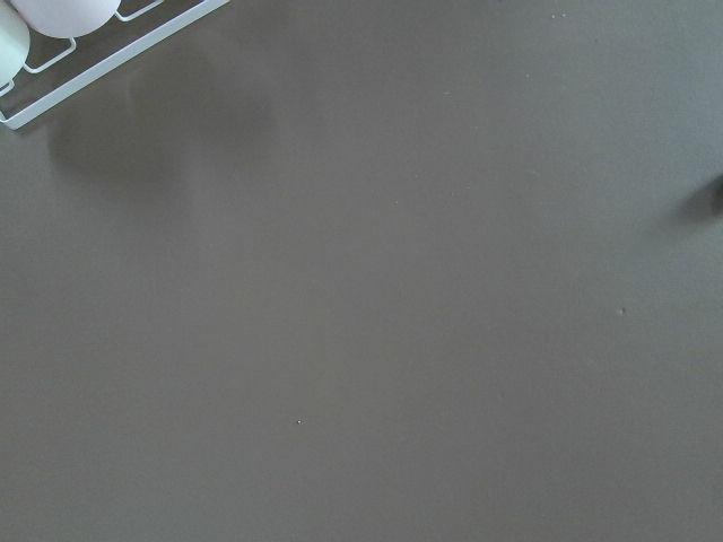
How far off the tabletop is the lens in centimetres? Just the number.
42.8
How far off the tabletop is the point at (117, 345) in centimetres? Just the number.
0.0
